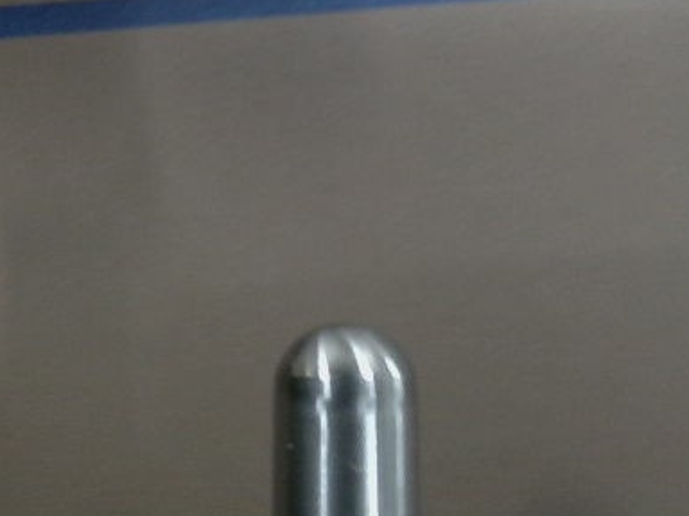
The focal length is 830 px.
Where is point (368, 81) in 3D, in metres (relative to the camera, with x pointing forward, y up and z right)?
(0.241, 0.051, 0.007)

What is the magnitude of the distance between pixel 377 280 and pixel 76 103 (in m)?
0.099

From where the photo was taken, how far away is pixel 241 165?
234mm

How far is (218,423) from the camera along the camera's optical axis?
223 millimetres

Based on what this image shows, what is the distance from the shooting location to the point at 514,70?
0.245 m

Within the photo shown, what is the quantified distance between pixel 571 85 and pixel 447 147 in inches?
1.60

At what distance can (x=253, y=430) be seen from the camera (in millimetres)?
224

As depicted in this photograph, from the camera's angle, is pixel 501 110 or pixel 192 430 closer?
pixel 192 430

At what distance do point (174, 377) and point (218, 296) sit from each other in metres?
0.025

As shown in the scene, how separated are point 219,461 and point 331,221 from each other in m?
0.072

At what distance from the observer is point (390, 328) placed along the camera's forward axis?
0.232m

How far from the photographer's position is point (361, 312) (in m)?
0.232

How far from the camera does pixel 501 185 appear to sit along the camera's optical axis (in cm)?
24.0

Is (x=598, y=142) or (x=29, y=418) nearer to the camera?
(x=29, y=418)

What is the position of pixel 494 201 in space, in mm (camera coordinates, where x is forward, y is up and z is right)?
(239, 16, 42)

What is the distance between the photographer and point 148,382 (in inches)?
8.80

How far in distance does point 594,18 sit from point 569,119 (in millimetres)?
31

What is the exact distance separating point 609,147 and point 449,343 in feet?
0.239

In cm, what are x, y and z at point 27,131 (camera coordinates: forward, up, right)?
(23.0, 3.6, -8.9)

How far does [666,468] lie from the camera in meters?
0.234
